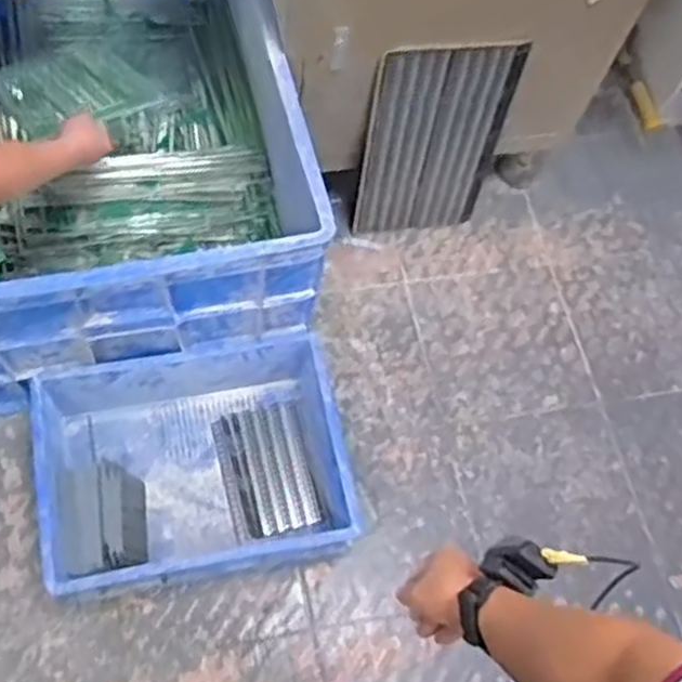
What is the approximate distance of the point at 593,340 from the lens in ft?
5.451

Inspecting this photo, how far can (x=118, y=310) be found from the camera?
1.198 m

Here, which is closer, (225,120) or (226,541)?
(226,541)

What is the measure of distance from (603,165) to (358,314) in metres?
0.653

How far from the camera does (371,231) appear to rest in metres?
1.688

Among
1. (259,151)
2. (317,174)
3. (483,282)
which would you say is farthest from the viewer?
(483,282)

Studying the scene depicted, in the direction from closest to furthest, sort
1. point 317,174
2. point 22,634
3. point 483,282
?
1. point 317,174
2. point 22,634
3. point 483,282

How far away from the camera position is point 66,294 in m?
1.090

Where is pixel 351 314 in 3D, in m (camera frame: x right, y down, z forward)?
(0.014, -0.055, 1.615)

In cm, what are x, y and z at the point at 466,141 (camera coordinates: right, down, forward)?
(22.4, -37.1, 151.3)

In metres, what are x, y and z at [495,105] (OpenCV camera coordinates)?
(0.263, -0.413, 1.433)

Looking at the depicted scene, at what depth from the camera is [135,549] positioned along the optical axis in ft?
4.397

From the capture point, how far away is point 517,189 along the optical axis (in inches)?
69.13

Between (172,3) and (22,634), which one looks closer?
(22,634)

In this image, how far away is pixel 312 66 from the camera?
1.297 metres

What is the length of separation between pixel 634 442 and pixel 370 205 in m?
0.677

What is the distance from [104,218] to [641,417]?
107.5cm

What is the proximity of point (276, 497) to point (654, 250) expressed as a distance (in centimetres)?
97.2

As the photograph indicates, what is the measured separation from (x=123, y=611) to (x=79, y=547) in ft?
0.527

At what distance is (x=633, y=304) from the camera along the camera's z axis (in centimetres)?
169.7

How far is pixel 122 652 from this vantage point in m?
1.316

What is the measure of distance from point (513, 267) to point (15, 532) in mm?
1100

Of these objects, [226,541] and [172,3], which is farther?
[172,3]
